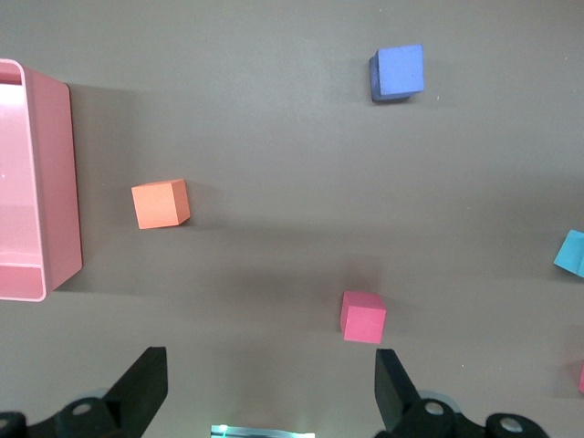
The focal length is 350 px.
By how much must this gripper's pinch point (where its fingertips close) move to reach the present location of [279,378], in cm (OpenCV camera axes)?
(-1.7, 22.0, 47.6)

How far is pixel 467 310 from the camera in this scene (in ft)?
1.99

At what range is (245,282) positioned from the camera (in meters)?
0.60

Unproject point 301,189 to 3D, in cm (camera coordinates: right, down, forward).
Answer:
(1.1, -5.3, 56.4)

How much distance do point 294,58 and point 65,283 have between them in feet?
1.75

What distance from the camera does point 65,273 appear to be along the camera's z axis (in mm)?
544

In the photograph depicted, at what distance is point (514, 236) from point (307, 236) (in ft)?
1.11

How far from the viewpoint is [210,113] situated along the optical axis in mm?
540

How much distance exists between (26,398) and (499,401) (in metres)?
0.88

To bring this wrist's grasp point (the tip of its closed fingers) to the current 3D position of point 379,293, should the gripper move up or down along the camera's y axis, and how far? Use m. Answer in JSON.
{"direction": "down", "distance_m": 0.058}

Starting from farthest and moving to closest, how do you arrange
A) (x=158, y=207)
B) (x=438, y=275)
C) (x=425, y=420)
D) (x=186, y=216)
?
(x=438, y=275) → (x=186, y=216) → (x=158, y=207) → (x=425, y=420)

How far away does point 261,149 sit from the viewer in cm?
55.1

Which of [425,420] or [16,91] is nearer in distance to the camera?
[425,420]

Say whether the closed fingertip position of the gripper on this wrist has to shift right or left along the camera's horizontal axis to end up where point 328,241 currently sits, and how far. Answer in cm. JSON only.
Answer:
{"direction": "right", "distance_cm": 6.6}

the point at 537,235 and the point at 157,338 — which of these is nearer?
the point at 537,235

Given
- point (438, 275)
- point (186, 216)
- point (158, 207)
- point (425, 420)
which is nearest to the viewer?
point (425, 420)

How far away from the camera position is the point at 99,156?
0.56 m

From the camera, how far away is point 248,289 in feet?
1.98

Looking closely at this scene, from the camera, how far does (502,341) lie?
618mm

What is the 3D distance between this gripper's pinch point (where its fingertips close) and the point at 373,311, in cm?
40.6

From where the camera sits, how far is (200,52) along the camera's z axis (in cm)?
52.1

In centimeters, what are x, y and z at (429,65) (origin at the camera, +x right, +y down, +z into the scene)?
(19.9, -23.3, 52.0)

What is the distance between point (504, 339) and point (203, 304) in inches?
20.83

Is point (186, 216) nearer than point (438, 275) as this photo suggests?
Yes

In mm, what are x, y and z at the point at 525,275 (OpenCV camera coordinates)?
(387, 88, 589)

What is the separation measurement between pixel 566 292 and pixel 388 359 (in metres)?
0.63

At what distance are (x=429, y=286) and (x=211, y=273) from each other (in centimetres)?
36.9
